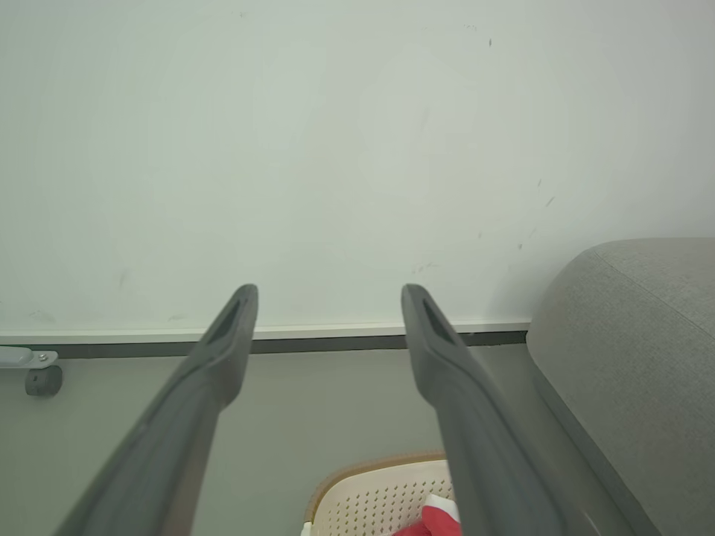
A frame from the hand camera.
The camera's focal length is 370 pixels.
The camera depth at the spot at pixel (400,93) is 0.565m.
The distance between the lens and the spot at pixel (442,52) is 0.548m.
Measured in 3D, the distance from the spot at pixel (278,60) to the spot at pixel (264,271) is 0.345m.
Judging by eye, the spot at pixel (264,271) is 0.671m from the camera.
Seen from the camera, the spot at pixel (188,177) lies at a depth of 0.568m.
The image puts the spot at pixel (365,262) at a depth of 0.696m.
